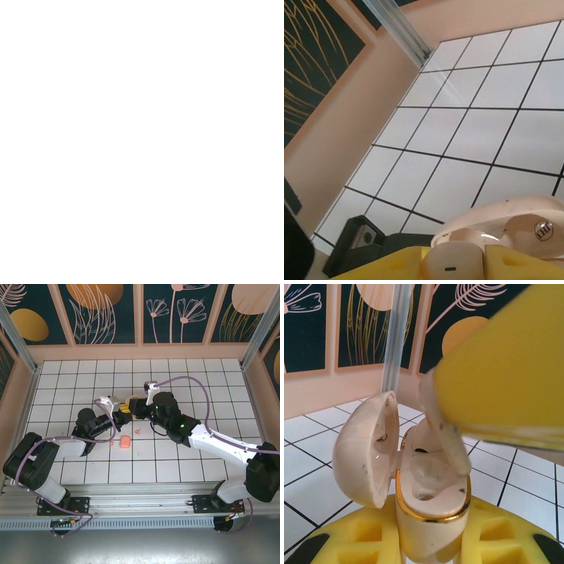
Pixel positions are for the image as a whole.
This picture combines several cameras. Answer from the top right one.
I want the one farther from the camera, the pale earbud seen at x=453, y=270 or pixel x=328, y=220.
Pixel x=328, y=220.
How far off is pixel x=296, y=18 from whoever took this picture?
63.6 cm.
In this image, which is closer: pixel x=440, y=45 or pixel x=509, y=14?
Pixel x=509, y=14.
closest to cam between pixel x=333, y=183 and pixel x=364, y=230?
Pixel x=364, y=230.
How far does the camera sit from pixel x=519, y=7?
57.1 cm.
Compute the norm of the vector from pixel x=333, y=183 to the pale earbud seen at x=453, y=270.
62.6 cm.
